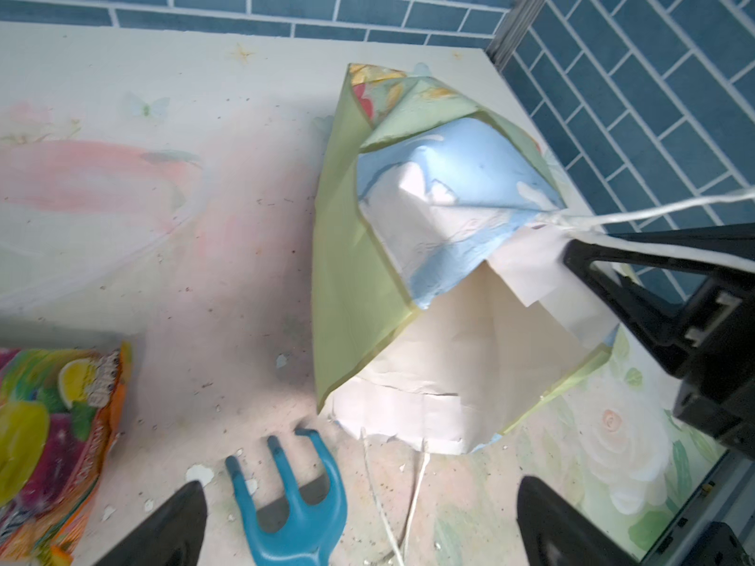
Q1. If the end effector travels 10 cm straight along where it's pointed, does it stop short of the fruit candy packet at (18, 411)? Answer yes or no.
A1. No.

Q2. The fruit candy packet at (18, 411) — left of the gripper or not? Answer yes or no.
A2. Yes.

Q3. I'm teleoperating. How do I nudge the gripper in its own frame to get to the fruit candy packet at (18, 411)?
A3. Left 19.2 cm, down 4.0 cm, forward 7.7 cm.

